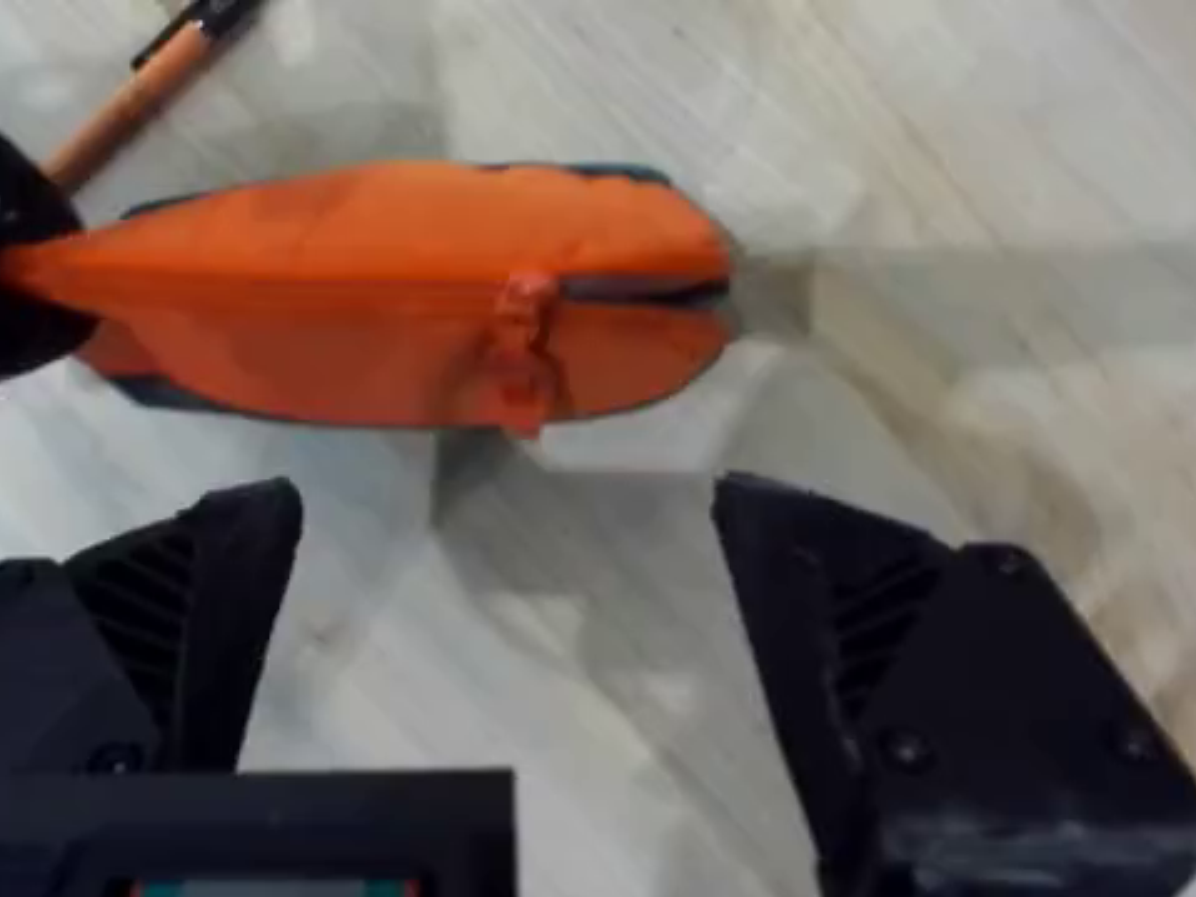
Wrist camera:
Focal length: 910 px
Prompt: Can I get the width of the orange bag?
1. 0.148 m
2. 0.081 m
Response: 2. 0.081 m

